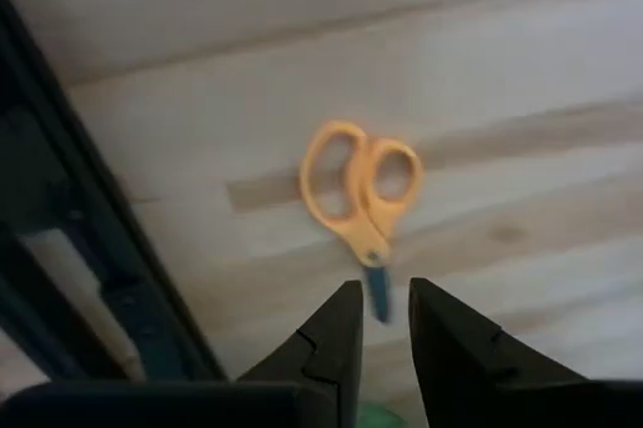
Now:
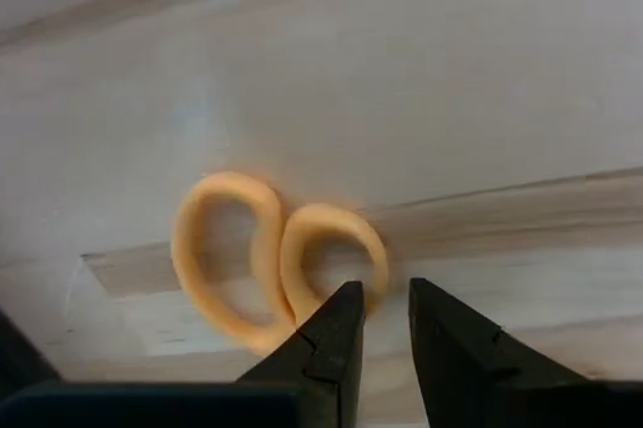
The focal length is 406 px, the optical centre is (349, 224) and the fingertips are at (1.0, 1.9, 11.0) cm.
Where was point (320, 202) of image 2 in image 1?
[389, 140]
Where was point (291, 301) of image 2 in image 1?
[369, 199]
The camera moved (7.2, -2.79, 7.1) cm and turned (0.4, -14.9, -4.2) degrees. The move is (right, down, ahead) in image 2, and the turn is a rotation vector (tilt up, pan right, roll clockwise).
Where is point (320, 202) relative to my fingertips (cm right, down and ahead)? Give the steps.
In image 1: (389, 140)
Lens distortion: small
Corrected for the turn = (389, 140) rotated by (-0.4, 14.9, 4.2) degrees = (507, 145)
Parallax in x = 507 - 320 = 187 px
Pixels from centre = 507 - 349 = 158 px
Depth = (focal length * move right - pixels from centre * move ahead) / parallax = (406 * 7.2 - 158 * 7.1) / 187 = (2923.2 - 1121.8) / 187 = 1801.4 / 187 = 9.6 cm
Right of the camera = (x - centre x) * depth / focal length = (320 - 349) * 9.6 / 406 = -0.7 cm
Down from the camera = (y - centre y) * depth / focal length = (202 - 224) * 9.6 / 406 = -0.5 cm
From the fingertips = (right, down, depth) - fingertips = (-0.7, -0.5, 9.6) - (1.0, 1.9, 11.0) = (-1.7, -2.4, -1.4) cm
Would closing now pinch that exact spot? no
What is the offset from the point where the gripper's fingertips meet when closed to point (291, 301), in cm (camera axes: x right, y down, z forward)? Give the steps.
In image 1: (369, 199)
Lens distortion: small
Corrected for the turn = (369, 199) rotated by (-0.4, 14.9, 4.2) degrees = (480, 206)
Parallax in x = 480 - 291 = 189 px
Pixels from centre = 480 - 349 = 131 px
Depth = (focal length * move right - pixels from centre * move ahead) / parallax = (406 * 7.2 - 131 * 7.1) / 189 = (2923.2 - 930.1) / 189 = 1993.1 / 189 = 10.5 cm
Right of the camera = (x - centre x) * depth / focal length = (291 - 349) * 10.5 / 406 = -1.5 cm
Down from the camera = (y - centre y) * depth / focal length = (301 - 224) * 10.5 / 406 = 2.0 cm
From the fingertips = (right, down, depth) - fingertips = (-1.5, 2.0, 10.5) - (1.0, 1.9, 11.0) = (-2.5, 0.1, -0.5) cm
Would closing now pinch that exact spot? maybe
